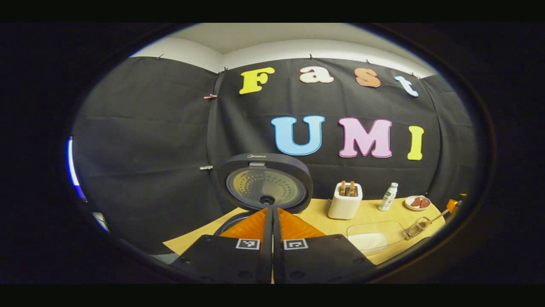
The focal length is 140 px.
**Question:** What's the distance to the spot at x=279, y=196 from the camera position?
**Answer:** 0.34 metres

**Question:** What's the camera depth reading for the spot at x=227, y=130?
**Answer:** 0.98 metres

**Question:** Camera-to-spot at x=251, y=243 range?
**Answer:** 0.07 metres

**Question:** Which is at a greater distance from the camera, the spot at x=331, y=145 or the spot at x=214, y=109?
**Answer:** the spot at x=214, y=109

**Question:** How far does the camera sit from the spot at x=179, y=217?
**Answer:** 0.79 metres

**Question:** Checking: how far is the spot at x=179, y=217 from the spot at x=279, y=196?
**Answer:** 0.97 metres

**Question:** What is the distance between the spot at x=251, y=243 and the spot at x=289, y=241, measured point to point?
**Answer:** 0.02 metres

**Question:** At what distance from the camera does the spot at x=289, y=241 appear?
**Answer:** 0.07 metres

